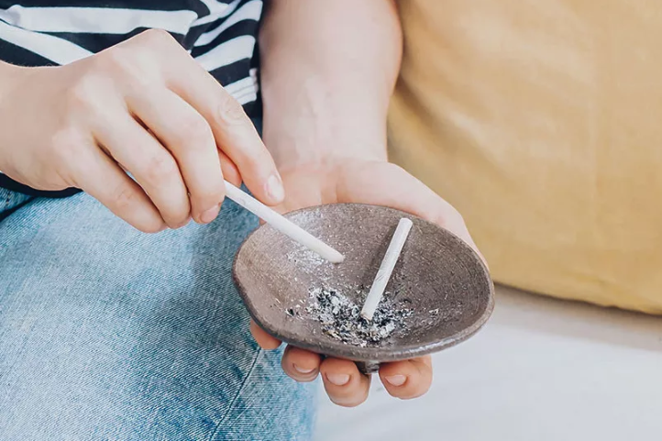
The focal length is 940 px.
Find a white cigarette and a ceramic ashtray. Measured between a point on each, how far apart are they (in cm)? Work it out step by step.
White cigarette: at (282, 224), depth ≈ 42.2 cm
Ceramic ashtray: at (339, 290), depth ≈ 45.6 cm
Offset in the image plane ≈ 4.1 cm
Depth offset = 45.6 - 42.2 = 3.4 cm
Total distance = √(offset in the image plane² + depth offset²) = √(4.1² + 3.4²) = 5.3 cm
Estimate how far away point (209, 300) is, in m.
0.447
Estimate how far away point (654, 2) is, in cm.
45.3
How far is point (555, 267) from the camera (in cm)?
51.1
